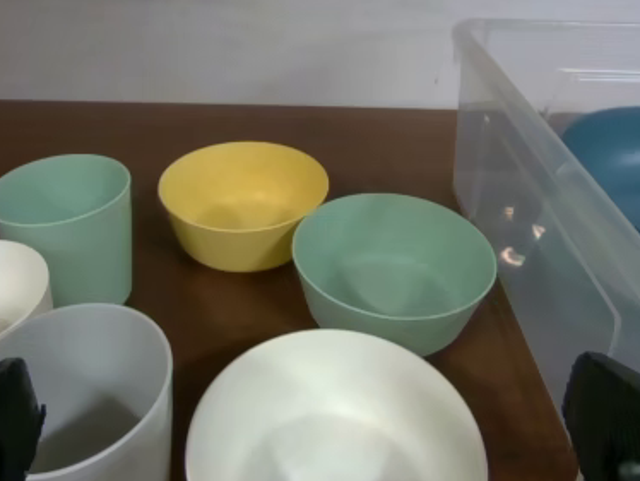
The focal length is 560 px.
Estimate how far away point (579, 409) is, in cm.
9.2
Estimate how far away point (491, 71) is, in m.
0.349
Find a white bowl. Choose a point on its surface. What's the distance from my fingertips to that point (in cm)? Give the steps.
Where the fingertips would meet: pixel (303, 386), depth ≈ 9.5 cm
White bowl: pixel (331, 418), depth ≈ 27.4 cm
Ahead = object depth − fingertip depth = 27.4 − 9.5 = 17.9 cm
Right of the fingertips ≈ 1.2 cm
Down from the fingertips ≈ 7.9 cm
Straight-line distance = √(ahead² + right² + down²) = √(17.9² + 1.2² + 7.9²) = 19.6 cm
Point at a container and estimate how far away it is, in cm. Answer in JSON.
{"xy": [598, 298], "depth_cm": 23.0}
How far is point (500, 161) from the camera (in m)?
0.342
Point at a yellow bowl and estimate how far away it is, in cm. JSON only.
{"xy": [243, 187], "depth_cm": 44.6}
